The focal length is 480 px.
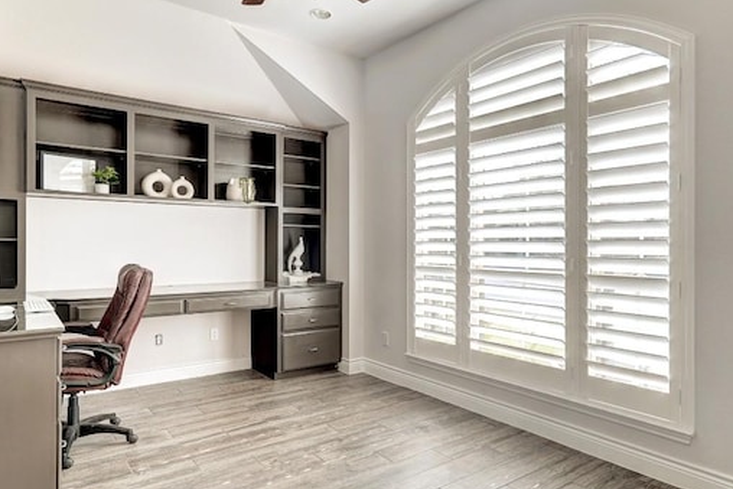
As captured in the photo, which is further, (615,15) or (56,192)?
(56,192)

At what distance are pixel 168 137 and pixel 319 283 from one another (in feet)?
6.43

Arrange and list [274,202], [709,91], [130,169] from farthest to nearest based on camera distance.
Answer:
1. [274,202]
2. [130,169]
3. [709,91]

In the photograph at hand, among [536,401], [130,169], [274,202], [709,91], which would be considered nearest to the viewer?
[709,91]

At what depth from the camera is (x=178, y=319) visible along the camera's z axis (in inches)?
175

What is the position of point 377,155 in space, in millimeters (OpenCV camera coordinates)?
(104, -871, 4663)

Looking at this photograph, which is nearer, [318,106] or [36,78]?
[36,78]

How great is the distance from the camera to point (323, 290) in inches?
186

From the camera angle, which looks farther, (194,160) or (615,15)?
(194,160)

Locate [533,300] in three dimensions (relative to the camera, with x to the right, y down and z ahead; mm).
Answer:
(1117, 377, 3224)

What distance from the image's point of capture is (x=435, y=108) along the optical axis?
4015 mm

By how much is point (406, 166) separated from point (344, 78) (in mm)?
1193

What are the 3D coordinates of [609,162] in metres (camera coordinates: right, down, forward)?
(1.42, -0.48, 2.80)

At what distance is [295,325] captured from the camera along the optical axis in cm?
454

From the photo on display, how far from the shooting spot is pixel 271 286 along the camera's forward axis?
178 inches

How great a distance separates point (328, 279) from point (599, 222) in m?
2.86

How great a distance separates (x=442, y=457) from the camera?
290 cm

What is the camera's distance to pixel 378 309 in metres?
4.69

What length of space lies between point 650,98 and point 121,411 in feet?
13.4

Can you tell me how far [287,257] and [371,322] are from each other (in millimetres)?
1105

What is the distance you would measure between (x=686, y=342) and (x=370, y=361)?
9.42ft

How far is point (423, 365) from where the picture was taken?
4135 millimetres

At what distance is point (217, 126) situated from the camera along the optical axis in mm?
4332
